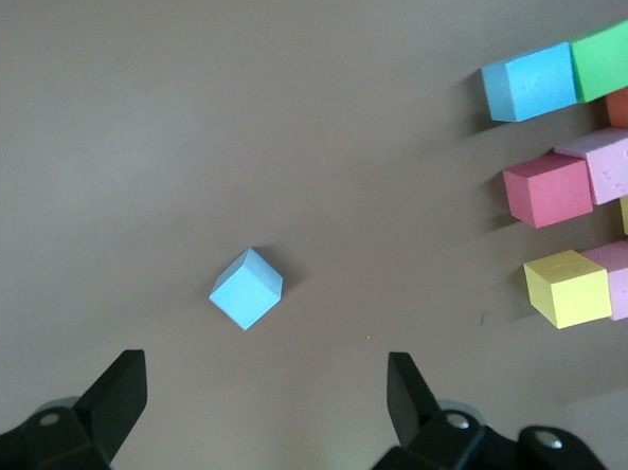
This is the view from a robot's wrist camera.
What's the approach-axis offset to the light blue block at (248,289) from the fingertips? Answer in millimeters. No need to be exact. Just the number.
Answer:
305
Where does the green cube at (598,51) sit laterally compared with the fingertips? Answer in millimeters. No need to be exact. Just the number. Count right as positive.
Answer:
+305
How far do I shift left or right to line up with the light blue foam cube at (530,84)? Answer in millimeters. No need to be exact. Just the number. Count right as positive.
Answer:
+245
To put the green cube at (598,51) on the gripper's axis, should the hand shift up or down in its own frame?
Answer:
up
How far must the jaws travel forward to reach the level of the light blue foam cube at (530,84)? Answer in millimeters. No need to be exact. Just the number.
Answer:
255
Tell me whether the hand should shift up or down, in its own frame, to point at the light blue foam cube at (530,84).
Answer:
up
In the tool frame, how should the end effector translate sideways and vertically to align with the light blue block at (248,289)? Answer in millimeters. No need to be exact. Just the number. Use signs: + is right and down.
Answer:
(-41, +44)
